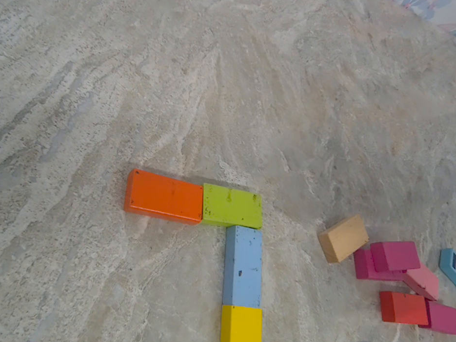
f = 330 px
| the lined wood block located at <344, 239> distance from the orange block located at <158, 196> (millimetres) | 208 |
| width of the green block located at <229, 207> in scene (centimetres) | 3.0 |
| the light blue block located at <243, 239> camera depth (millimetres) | 279 |
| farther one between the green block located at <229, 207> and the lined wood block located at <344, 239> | lined wood block |
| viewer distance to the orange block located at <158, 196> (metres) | 0.253 |
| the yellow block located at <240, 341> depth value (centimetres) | 25.2 |
